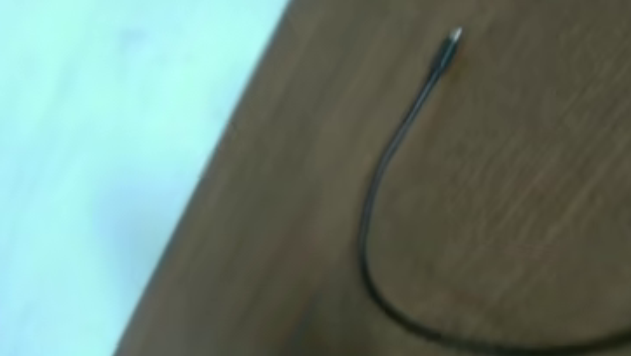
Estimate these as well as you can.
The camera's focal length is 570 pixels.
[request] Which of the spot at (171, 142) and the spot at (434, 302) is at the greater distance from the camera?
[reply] the spot at (171, 142)
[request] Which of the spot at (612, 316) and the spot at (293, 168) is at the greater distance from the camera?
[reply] the spot at (293, 168)
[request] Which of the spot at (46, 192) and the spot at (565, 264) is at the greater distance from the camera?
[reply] the spot at (46, 192)
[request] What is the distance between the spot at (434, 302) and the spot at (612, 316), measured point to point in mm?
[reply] roughly 89 millimeters
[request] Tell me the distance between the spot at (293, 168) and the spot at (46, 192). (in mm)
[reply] roughly 166 millimeters
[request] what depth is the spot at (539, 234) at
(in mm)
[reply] roughly 267 millimeters
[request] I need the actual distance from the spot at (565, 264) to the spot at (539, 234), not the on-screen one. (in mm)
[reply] roughly 18 millimeters
